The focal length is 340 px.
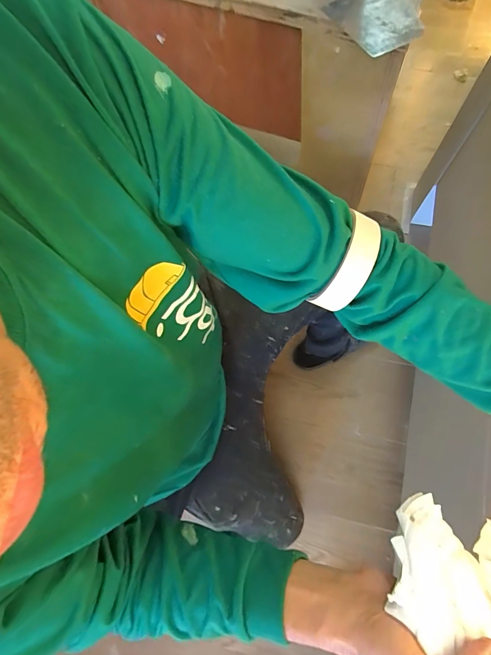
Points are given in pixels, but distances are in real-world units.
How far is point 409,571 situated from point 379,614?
3.6 cm

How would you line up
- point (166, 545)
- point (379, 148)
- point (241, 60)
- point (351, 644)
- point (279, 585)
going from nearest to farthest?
1. point (351, 644)
2. point (279, 585)
3. point (166, 545)
4. point (241, 60)
5. point (379, 148)

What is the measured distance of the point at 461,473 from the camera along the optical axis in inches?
16.18

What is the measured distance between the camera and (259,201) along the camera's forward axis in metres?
0.228

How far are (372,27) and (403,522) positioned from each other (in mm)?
528

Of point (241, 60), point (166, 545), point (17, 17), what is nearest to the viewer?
point (17, 17)

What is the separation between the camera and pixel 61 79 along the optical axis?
0.172m

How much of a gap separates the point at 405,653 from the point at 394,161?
3.659ft

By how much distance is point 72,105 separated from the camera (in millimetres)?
175

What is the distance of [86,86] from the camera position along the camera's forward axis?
0.575 ft

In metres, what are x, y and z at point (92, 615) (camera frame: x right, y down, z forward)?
(-0.117, 0.231, 0.316)

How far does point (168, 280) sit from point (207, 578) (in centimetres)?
26.7

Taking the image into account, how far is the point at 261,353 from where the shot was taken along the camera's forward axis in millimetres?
596

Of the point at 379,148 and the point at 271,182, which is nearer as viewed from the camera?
the point at 271,182

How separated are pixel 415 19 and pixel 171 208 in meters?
0.400

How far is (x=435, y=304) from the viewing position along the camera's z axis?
248 millimetres

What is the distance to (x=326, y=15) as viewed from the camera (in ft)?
1.249

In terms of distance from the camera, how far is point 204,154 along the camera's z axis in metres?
0.212

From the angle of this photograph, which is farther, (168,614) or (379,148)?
(379,148)

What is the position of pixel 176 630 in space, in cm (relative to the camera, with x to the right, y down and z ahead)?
(-5.5, 26.5, 33.3)

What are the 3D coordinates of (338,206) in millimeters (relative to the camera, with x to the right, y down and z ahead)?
(73, -93, 248)

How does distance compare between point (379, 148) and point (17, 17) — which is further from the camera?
point (379, 148)

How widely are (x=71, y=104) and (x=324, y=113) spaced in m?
0.448
